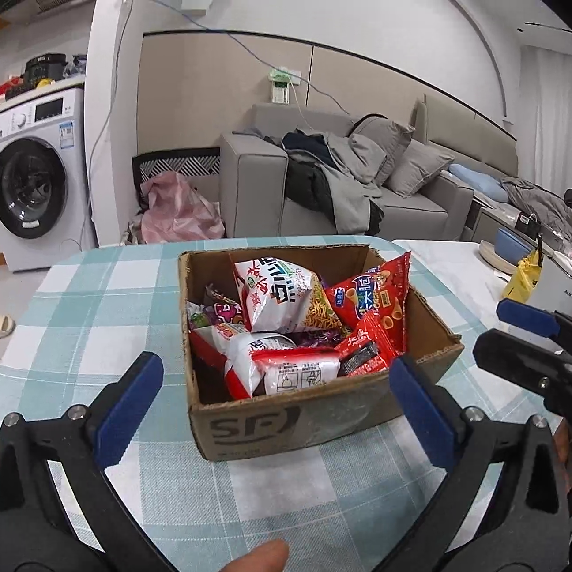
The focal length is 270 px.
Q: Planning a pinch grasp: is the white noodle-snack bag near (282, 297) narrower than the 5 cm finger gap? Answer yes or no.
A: No
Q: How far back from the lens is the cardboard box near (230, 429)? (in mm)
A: About 164 mm
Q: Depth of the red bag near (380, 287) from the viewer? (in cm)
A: About 26.8 cm
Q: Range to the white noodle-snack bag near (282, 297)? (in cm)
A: About 25.0 cm
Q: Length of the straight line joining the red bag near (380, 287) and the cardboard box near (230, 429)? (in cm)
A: About 19.7 cm
